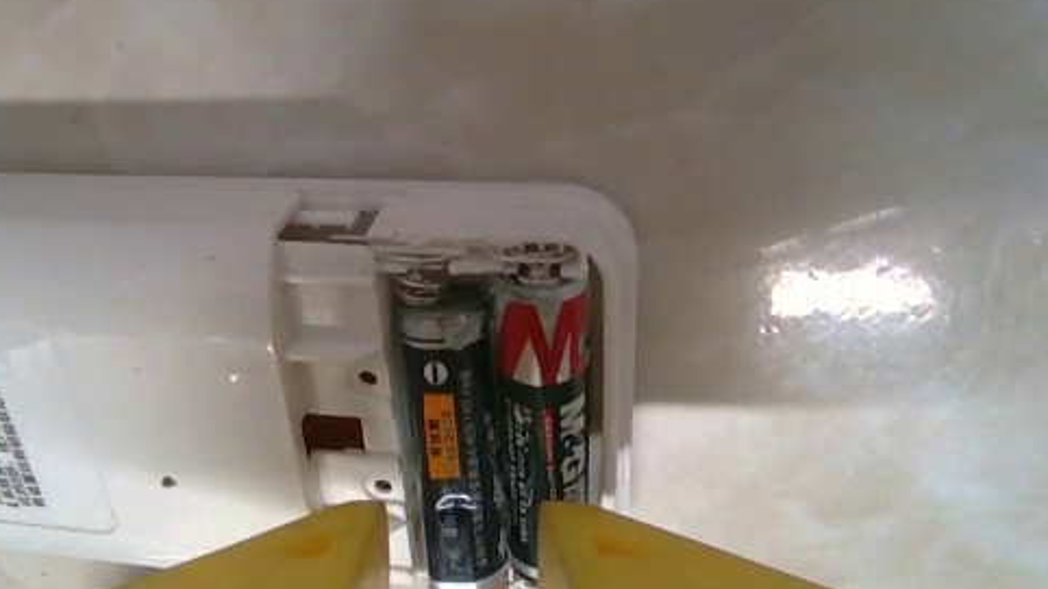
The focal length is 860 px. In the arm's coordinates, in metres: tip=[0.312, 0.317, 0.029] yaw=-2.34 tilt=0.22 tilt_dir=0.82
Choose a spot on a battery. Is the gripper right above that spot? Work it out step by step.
Battery: at (538, 307)
Spot straight below the gripper: (473, 513)
Offset right in the image ~ 0.006 m
Offset up in the image ~ 0.027 m
Image right, in the arm's axes = (cos(yaw), sin(yaw)) = (cos(-2.34), sin(-2.34)) = (-0.696, -0.718)
Image up, in the arm's axes = (-sin(yaw), cos(yaw)) = (0.718, -0.696)
Move = offset right * image right + offset up * image up = 0.006 * (-0.696, -0.718) + 0.027 * (0.718, -0.696) = (0.015, -0.023) m
Goal = tip + move = (0.312, 0.317) + (0.015, -0.023) = (0.327, 0.294) m
Distance to move = sqrt(0.015**2 + (-0.023)**2) = 0.027 m
Lined up (within 0.02 m)? 0.027 >= 0.02, so no
